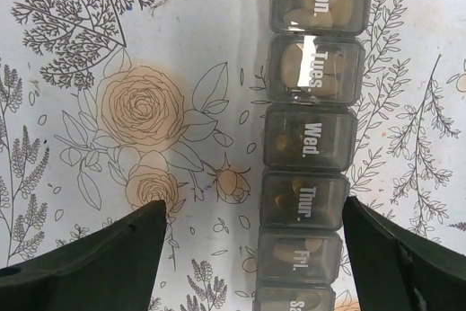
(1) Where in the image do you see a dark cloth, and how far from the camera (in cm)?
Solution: I can't answer that: there isn't a dark cloth in the photo.
